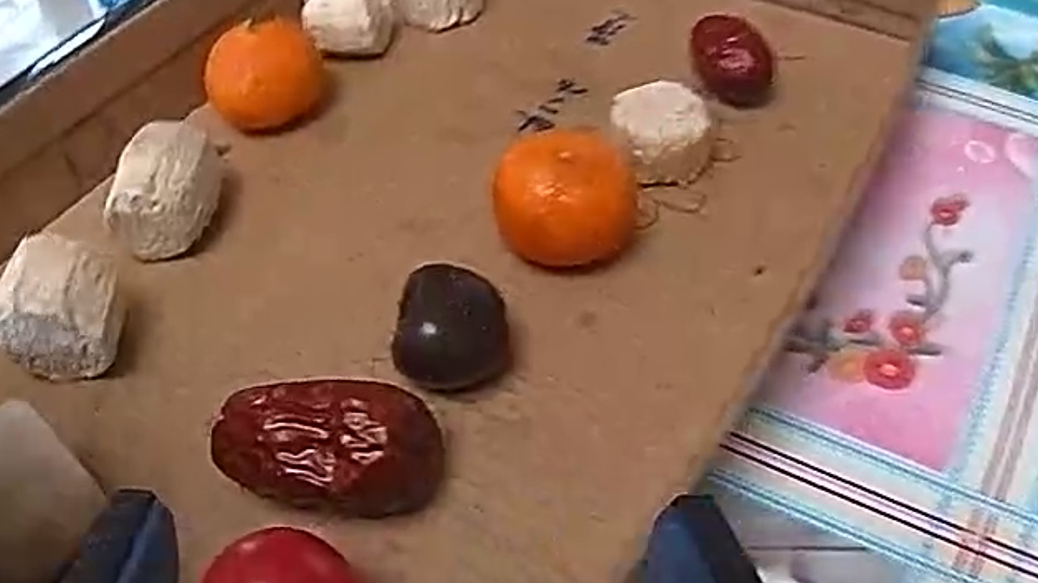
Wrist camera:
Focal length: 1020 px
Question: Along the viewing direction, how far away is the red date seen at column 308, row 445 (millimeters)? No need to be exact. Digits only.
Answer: 186

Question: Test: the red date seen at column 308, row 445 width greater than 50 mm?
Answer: Nope

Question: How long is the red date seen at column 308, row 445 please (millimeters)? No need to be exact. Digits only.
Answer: 46

